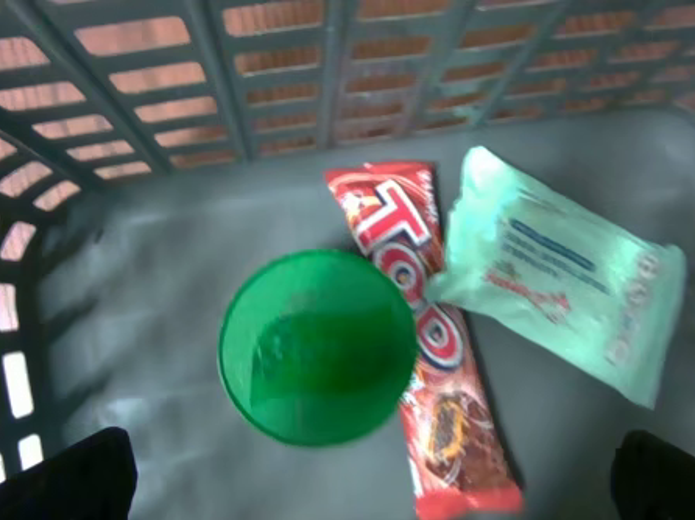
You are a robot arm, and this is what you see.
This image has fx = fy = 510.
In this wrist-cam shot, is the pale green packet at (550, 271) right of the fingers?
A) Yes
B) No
A

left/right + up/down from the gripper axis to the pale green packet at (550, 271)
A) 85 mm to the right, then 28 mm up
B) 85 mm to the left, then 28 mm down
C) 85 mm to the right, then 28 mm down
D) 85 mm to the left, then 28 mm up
C

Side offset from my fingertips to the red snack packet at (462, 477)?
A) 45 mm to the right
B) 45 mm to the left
A

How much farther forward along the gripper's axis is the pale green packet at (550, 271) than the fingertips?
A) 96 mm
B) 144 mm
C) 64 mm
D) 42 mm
B

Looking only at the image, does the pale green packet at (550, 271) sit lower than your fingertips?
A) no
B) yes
A

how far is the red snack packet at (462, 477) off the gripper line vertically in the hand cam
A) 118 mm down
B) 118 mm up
A

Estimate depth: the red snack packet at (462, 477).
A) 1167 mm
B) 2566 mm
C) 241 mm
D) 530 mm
C

